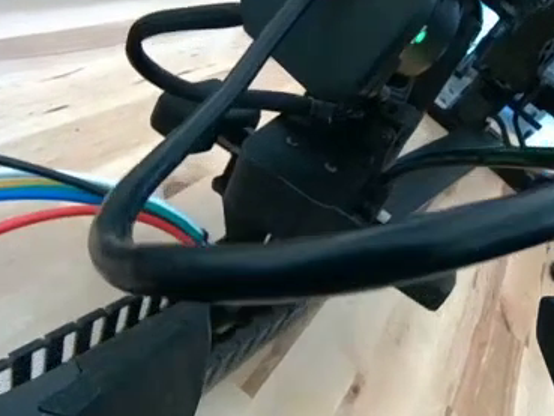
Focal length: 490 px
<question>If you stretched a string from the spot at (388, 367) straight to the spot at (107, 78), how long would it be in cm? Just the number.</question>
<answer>30.8</answer>
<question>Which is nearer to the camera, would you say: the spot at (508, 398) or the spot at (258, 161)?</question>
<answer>spot at (258, 161)</answer>
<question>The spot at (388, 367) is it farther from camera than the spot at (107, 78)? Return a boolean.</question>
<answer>false</answer>
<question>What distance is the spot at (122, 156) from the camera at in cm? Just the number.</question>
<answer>35.7</answer>
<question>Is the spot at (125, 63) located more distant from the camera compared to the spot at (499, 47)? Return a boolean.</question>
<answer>false</answer>
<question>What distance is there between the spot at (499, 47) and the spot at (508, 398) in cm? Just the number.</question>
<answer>47.5</answer>
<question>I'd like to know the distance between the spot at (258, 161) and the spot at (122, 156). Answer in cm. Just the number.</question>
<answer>18.7</answer>
